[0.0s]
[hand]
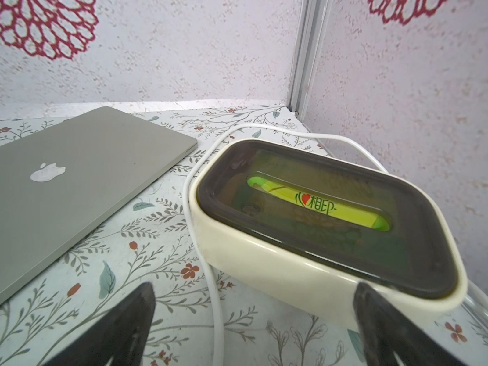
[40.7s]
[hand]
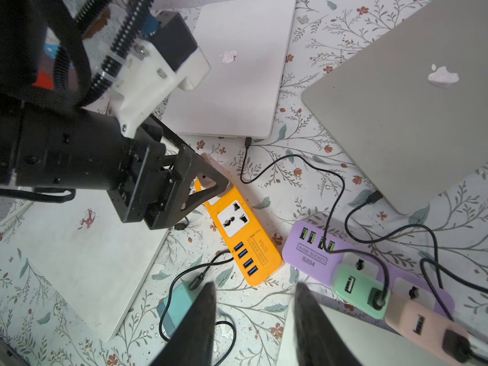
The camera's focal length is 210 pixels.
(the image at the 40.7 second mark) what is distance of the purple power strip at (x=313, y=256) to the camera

228 mm.

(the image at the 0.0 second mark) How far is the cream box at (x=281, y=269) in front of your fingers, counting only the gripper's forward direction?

I'd say 37 mm.

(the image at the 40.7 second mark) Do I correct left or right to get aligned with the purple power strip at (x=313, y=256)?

Right for the purple power strip at (x=313, y=256).

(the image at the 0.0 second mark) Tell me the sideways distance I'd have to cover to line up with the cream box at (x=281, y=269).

18 mm right.

